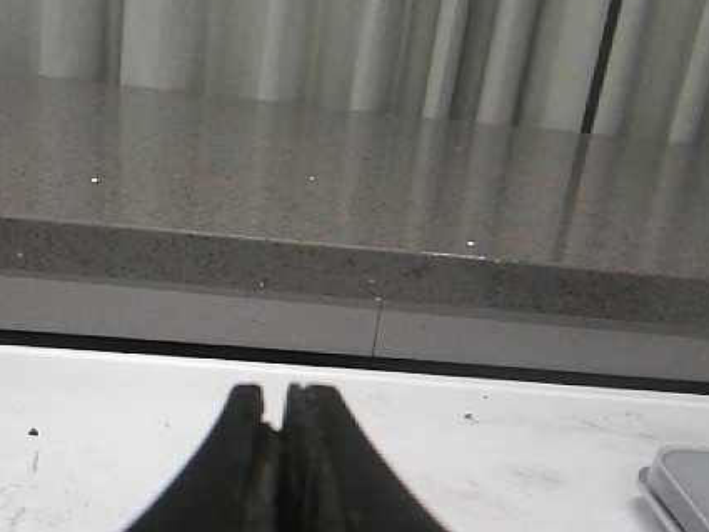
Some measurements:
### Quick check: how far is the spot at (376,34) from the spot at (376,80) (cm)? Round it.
6 cm.

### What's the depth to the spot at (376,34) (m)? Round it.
1.10 m.

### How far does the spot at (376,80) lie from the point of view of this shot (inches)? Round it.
45 in.

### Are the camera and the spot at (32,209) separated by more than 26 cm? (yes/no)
Yes.

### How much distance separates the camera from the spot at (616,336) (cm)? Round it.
63 cm.

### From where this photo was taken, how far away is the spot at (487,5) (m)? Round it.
1.09 m.

